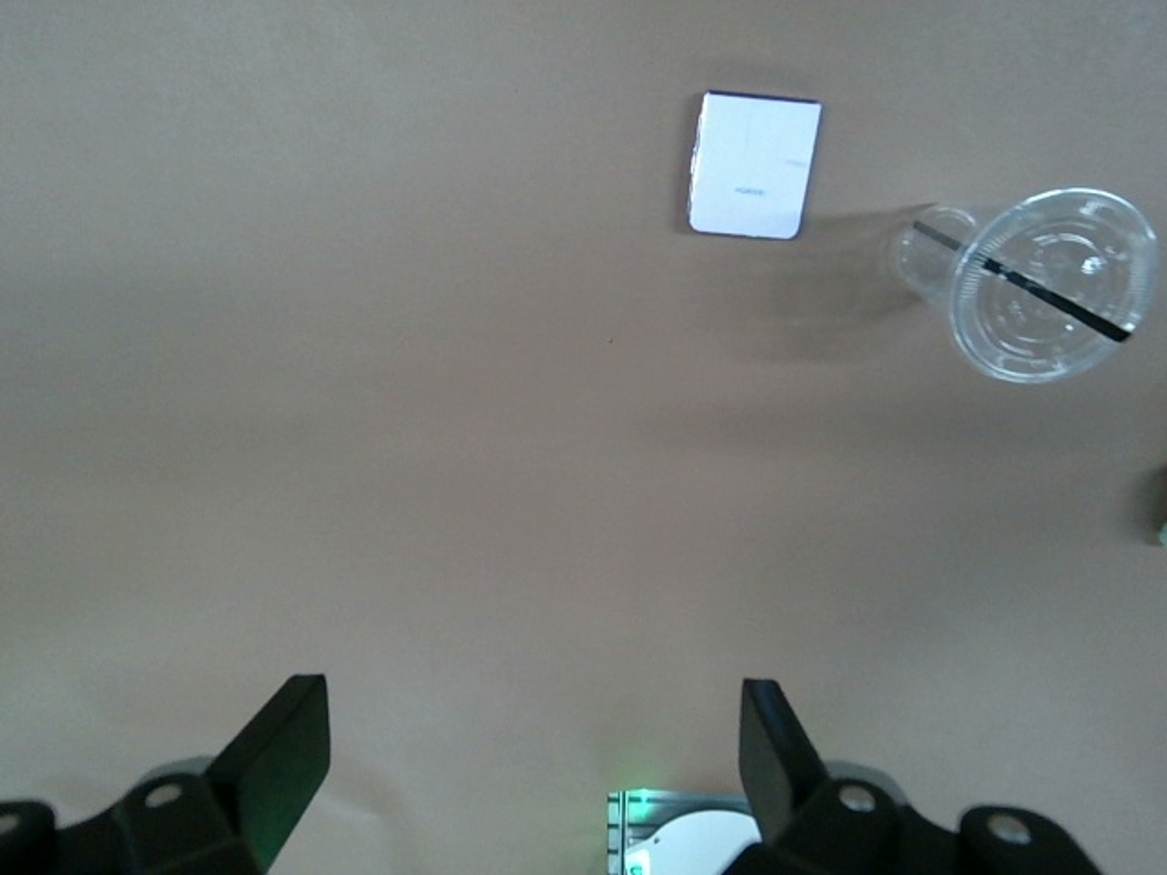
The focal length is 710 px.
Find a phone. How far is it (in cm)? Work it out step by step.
Location: (755, 168)
Opposite edges: (745, 236), (760, 96)
Size in the image = √((760 − 745)² + (236 − 96)²) = 141 px
Actual size ≈ 8.6 cm
Distance from the camera = focal length × actual size / size in the image = 710 × 8.6 / 141 = 43.3 cm
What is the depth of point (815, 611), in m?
0.606
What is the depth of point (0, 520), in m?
0.610
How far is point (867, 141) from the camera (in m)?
0.461
